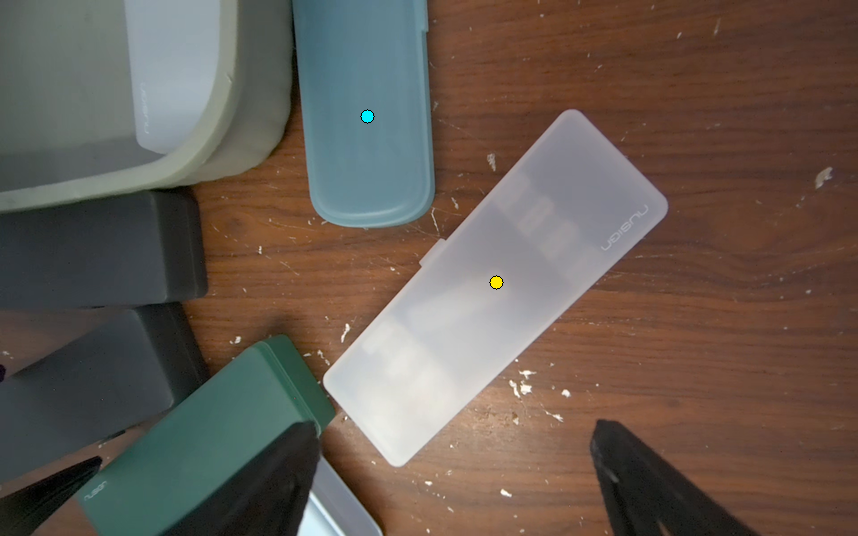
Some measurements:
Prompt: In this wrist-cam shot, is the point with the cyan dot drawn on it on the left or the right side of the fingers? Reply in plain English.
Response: I'm going with left.

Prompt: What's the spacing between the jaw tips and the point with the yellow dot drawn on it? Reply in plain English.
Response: 3.4 inches away.

